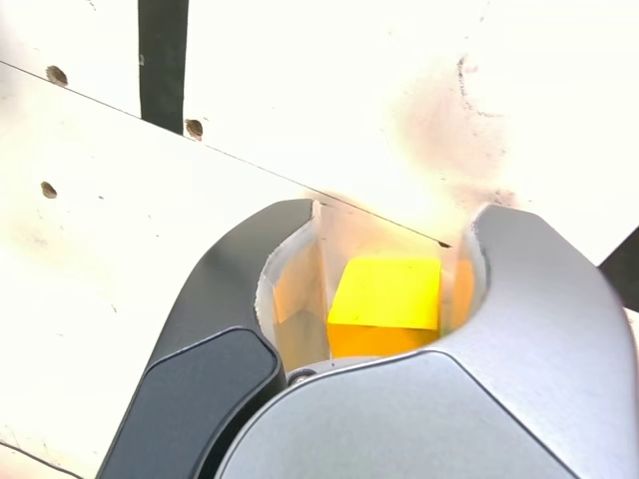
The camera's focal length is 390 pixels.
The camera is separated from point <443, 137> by 0.134 m.
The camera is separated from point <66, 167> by 0.192 m.
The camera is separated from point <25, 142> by 0.190 m.
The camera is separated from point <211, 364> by 0.069 m.
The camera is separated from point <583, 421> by 0.051 m.
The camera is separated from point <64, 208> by 0.209 m.
